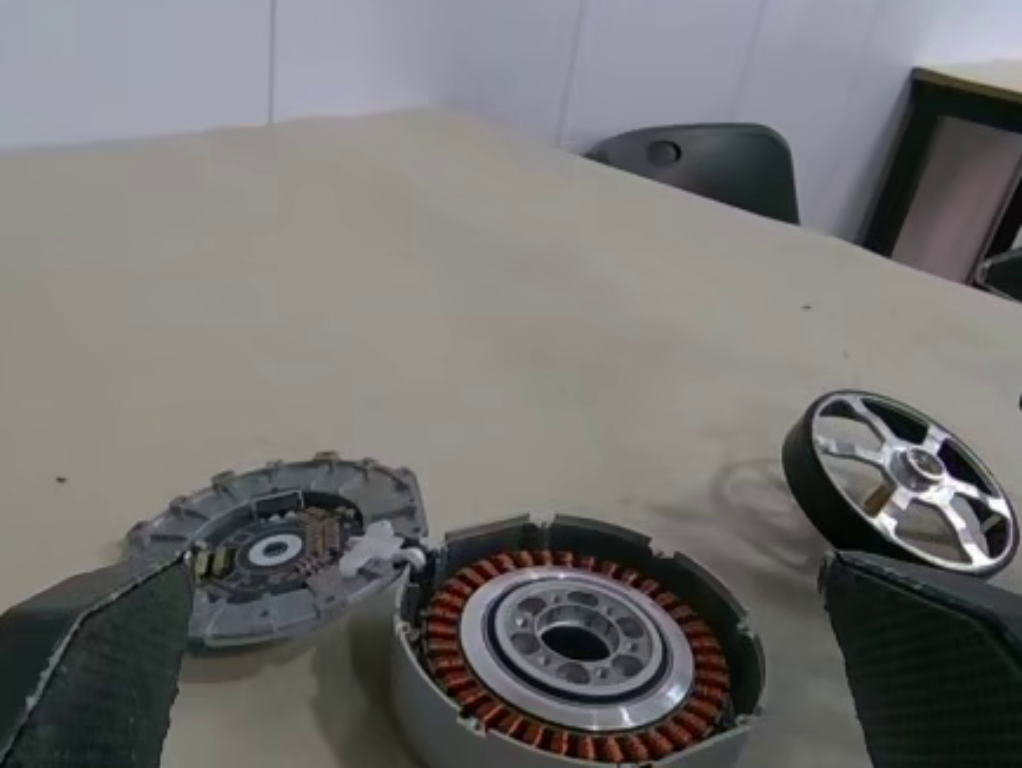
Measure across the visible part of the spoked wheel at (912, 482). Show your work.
Actual size ≈ 8.1 cm
Edges: (783, 455), (1009, 503)
Size in the image = √((1009 - 783)² + (503 - 455)²) = 231 px
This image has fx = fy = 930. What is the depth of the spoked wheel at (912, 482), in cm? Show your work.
Depth = focal length · actual size / size in the image = 930 · 8.1 / 231 = 32.6 cm
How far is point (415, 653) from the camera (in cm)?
23.7
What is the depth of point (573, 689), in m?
0.219
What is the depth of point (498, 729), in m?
0.212
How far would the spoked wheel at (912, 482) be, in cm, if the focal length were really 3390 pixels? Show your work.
Depth = focal length · actual size / size in the image = 3390 · 8.1 / 231 = 118.9 cm
